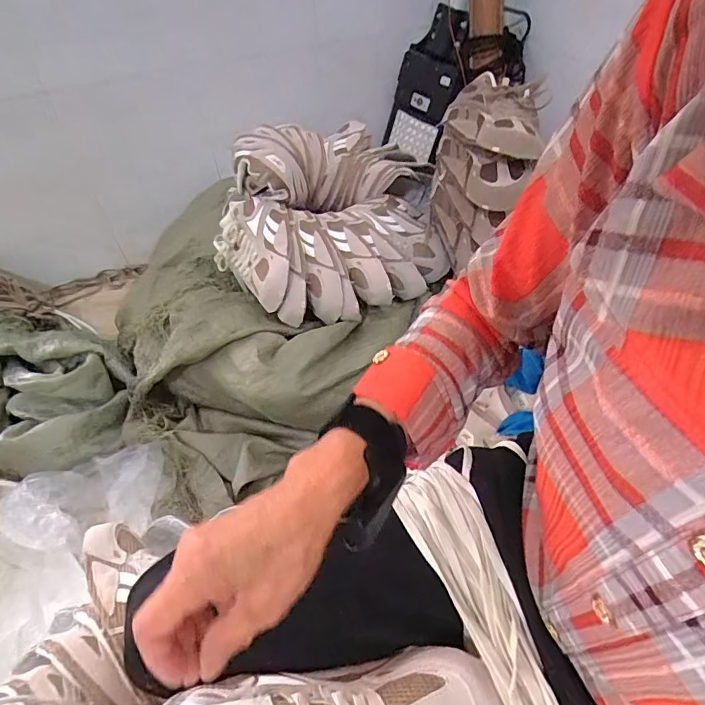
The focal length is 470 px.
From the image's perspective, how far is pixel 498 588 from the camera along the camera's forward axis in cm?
35.0

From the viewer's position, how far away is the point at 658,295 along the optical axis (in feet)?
0.569

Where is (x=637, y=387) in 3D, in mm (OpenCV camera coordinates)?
(109, 13, 181)

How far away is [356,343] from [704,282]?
654mm

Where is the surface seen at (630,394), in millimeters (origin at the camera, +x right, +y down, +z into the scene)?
(107, 16, 183)

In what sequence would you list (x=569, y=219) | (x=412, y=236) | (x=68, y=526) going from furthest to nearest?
(x=412, y=236) > (x=68, y=526) > (x=569, y=219)

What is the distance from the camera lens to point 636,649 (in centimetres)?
21.1

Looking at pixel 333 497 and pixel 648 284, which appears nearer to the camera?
pixel 648 284

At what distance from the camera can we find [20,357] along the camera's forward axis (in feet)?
2.918

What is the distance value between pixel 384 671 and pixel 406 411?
0.192 meters

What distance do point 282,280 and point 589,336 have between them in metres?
0.625

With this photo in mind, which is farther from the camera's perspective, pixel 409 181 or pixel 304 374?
pixel 409 181

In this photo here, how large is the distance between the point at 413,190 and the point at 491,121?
14.36 inches

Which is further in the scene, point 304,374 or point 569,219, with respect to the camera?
point 304,374

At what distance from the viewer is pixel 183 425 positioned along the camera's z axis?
85.7cm

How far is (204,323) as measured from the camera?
811 mm

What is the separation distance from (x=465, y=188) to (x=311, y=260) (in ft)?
0.916

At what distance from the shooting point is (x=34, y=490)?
2.511 ft

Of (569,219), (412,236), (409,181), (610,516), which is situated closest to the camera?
(610,516)

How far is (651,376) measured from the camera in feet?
0.581

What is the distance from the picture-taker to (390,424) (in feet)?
0.986

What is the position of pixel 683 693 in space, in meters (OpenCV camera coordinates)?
(0.134, 0.138, 0.192)

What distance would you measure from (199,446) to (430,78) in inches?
40.98
